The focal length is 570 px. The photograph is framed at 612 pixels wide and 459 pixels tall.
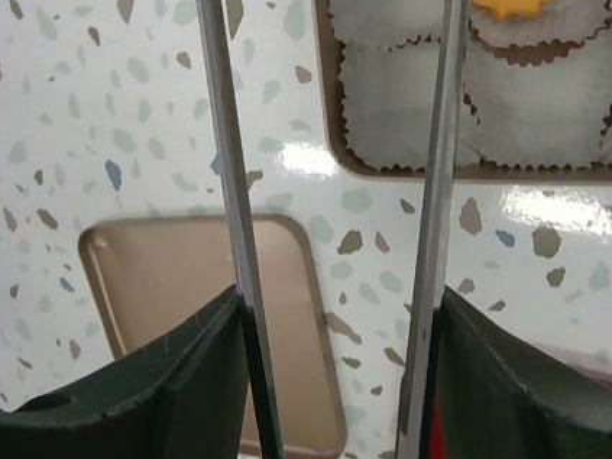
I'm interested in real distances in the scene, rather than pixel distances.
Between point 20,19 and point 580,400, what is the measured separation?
0.419m

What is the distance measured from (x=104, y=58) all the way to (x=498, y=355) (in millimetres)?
344

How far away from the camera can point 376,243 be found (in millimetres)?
332

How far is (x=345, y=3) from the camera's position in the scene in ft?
0.859

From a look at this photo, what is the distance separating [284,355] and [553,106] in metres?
0.238

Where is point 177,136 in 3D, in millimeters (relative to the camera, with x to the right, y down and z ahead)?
(-81, -59, 367)

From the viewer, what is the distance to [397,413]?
36.9 centimetres

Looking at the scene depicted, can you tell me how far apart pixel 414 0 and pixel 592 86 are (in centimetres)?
8.9

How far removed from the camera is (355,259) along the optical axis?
342 mm

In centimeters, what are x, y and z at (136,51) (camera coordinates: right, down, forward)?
(-10.4, -11.0, 35.7)

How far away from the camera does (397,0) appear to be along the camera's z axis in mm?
262

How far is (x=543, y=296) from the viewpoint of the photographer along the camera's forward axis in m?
0.300

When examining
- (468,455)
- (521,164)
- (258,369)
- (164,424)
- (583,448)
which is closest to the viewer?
(583,448)

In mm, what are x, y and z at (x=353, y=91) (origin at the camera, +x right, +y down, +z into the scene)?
(23, -65, 269)

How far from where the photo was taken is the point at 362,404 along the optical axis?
380 millimetres

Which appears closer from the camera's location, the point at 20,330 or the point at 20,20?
the point at 20,20

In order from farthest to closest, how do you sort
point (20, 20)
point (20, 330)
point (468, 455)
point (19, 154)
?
1. point (20, 330)
2. point (19, 154)
3. point (20, 20)
4. point (468, 455)

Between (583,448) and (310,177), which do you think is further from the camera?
(310,177)

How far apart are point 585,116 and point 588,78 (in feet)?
0.052

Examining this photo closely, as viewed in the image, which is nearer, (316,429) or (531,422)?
(531,422)

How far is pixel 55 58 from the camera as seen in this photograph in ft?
1.267

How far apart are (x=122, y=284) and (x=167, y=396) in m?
0.374

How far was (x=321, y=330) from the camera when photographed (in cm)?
36.9
